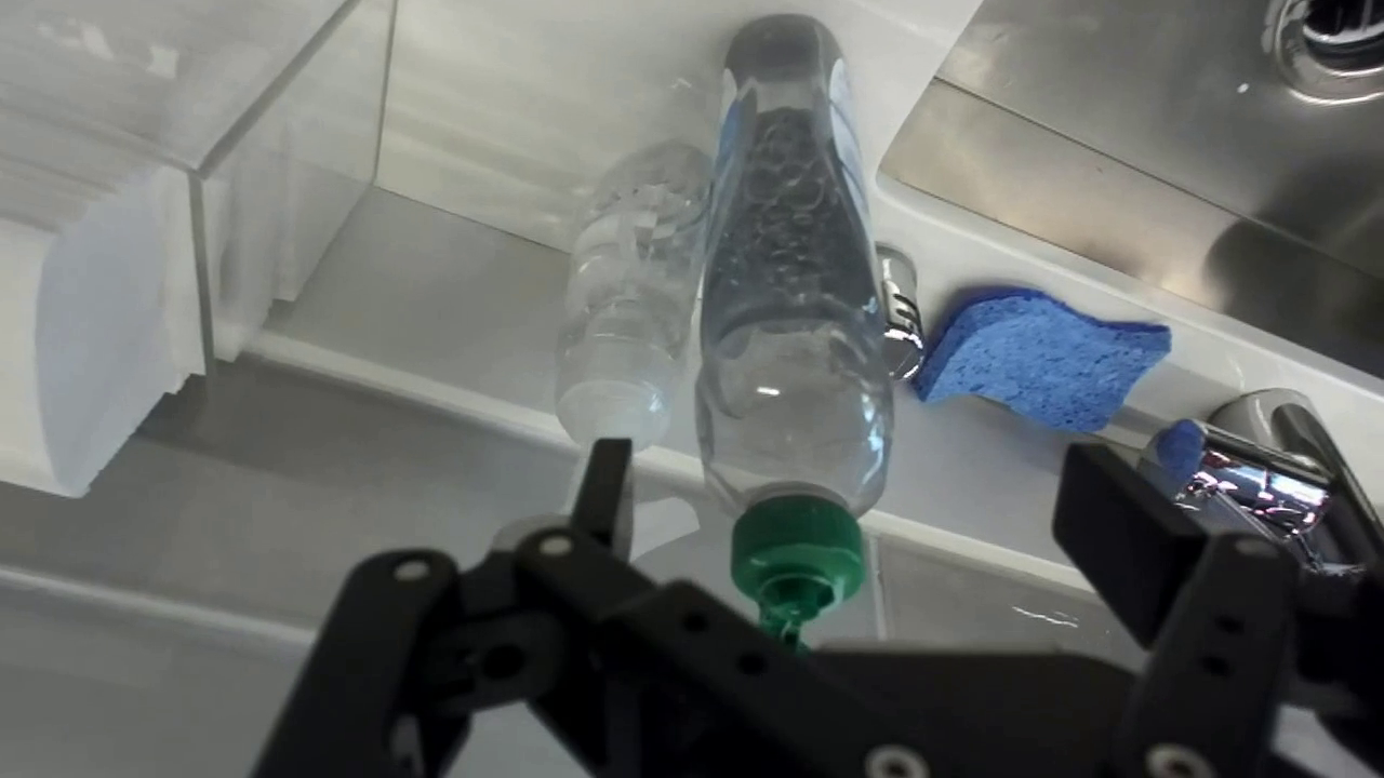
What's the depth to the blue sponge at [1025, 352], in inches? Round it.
Around 16in.
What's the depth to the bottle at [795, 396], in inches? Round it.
Around 8in.
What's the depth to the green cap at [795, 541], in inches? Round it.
Around 7in.
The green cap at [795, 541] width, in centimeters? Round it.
Around 3cm.
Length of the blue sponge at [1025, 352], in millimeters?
Around 106mm.
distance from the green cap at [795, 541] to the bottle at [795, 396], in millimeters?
Around 39mm.
